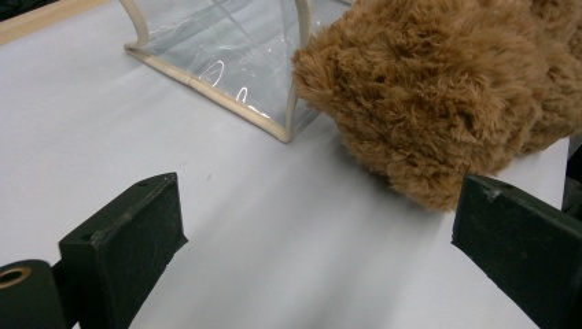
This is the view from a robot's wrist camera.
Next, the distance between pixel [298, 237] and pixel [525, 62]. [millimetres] 156 mm
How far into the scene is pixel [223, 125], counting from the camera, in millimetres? 254 mm
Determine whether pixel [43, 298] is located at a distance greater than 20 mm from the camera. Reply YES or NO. YES
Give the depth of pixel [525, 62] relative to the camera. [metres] 0.142 m
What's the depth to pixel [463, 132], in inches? 5.5 in
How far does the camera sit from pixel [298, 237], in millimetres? 199 mm
